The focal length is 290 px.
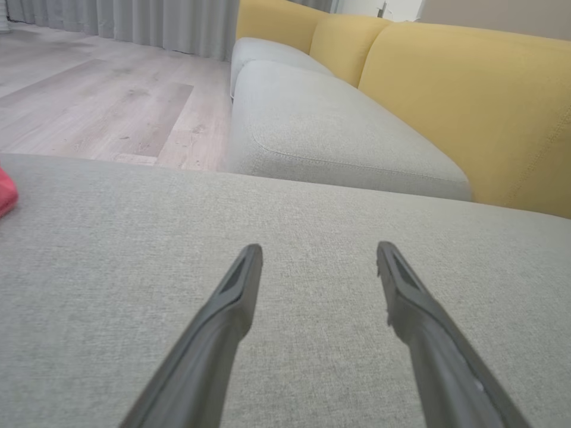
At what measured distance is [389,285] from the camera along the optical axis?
85mm

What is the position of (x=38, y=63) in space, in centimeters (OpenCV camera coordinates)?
(-149.4, -91.3, 188.4)

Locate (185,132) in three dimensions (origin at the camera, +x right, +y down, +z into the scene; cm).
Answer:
(-46.0, -37.8, 141.8)

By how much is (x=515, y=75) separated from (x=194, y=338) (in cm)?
87.6

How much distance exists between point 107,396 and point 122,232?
127 millimetres

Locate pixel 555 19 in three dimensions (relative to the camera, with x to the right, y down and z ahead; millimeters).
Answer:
(846, -618, 809)

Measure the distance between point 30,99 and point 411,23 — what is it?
1.715 m

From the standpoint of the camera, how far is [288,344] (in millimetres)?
172

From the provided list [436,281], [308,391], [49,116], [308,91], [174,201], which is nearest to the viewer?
[308,391]

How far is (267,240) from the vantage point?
0.826 feet

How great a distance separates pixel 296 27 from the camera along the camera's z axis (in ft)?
8.033

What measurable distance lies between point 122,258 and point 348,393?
0.173 meters

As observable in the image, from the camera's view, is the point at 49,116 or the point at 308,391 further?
the point at 49,116

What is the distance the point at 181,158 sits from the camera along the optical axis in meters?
1.193

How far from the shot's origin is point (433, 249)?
278 mm

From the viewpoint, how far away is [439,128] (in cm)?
86.1

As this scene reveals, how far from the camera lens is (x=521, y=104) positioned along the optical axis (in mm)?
610

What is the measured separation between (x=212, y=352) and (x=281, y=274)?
153 millimetres

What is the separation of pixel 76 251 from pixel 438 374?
0.769 feet

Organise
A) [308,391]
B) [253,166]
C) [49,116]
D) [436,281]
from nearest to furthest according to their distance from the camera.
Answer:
[308,391] < [436,281] < [253,166] < [49,116]

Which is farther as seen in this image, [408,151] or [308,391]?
[408,151]

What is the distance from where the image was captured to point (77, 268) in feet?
0.653

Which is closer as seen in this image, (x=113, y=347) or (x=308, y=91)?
(x=113, y=347)
